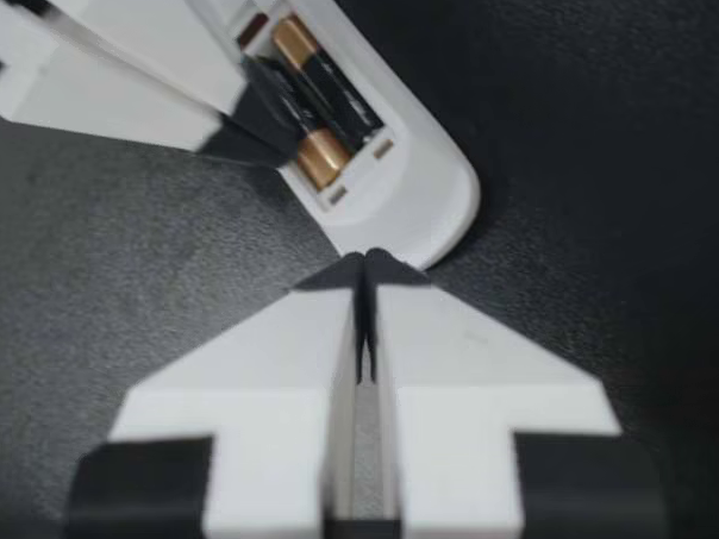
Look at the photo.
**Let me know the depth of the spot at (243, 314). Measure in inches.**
approximately 10.7 inches

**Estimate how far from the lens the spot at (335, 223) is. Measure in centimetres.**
approximately 22.7 centimetres

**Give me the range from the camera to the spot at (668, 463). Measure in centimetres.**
approximately 20.5 centimetres

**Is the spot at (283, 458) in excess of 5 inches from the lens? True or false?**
false

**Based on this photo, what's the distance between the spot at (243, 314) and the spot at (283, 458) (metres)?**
approximately 0.212 metres

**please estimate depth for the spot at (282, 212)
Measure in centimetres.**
approximately 26.5 centimetres

